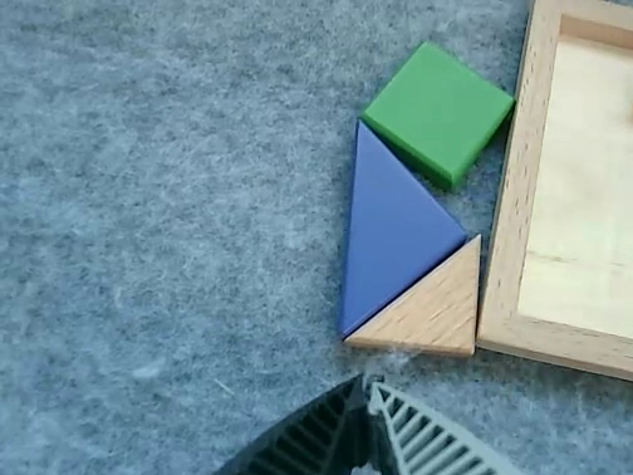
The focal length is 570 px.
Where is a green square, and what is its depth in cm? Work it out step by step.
Pixel: (440, 111)
Opposite edges: (391, 79), (483, 147)
Size in pixels = √((483 - 391)² + (147 - 79)²) = 114 px
Real size ≈ 3.2 cm
Distance = focal length · real size / size in pixels = 570 · 3.2 / 114 = 16.0 cm
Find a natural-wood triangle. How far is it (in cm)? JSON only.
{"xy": [435, 316], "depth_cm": 14.6}
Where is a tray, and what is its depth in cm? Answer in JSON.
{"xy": [506, 226], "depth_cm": 15.7}
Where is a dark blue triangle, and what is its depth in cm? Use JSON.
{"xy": [391, 234], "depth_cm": 15.2}
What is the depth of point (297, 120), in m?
0.163
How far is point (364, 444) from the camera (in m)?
0.117
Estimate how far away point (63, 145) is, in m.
0.155
